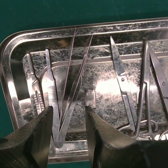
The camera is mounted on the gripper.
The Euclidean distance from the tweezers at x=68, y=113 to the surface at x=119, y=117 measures 6 centimetres.
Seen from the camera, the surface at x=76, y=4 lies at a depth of 15 centimetres.
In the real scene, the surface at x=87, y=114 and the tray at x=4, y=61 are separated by 11 centimetres, point to point.
